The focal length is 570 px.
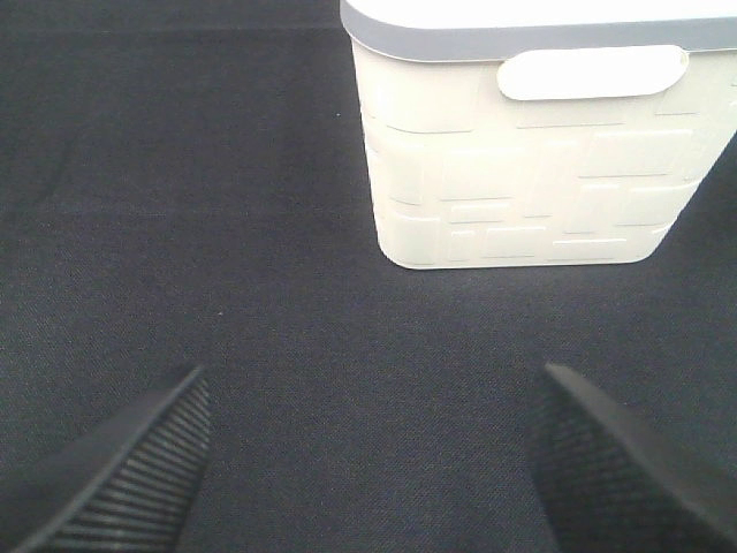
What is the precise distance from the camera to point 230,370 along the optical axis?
39.1cm

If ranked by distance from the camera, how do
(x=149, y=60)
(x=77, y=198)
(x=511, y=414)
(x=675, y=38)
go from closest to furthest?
1. (x=675, y=38)
2. (x=511, y=414)
3. (x=77, y=198)
4. (x=149, y=60)

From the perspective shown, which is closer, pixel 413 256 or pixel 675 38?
pixel 675 38

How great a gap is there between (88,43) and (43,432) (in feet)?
1.50

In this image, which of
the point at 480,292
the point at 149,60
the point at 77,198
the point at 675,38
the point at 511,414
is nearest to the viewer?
the point at 675,38

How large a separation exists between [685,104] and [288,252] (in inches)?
11.26

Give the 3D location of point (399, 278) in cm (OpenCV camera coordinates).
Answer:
(2.3, 1.6, 44.0)

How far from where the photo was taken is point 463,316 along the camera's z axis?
41.8 cm

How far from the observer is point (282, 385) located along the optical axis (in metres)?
0.39

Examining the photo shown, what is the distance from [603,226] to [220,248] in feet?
0.95

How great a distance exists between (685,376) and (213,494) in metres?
0.31

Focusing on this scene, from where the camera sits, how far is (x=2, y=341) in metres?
0.41

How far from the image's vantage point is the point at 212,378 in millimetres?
388

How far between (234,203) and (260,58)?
21.4 cm

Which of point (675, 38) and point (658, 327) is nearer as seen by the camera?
point (675, 38)

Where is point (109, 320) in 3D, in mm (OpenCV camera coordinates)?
(-186, 46, 417)

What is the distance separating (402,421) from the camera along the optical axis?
1.209 feet

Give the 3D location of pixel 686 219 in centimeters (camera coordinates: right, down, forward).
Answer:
(26.0, -3.0, 47.5)

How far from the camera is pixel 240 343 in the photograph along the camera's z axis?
15.92 inches

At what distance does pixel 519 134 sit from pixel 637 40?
76 mm

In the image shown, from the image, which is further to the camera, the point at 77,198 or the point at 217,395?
the point at 77,198

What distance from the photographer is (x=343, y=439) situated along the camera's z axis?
361 millimetres

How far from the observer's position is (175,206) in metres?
0.49
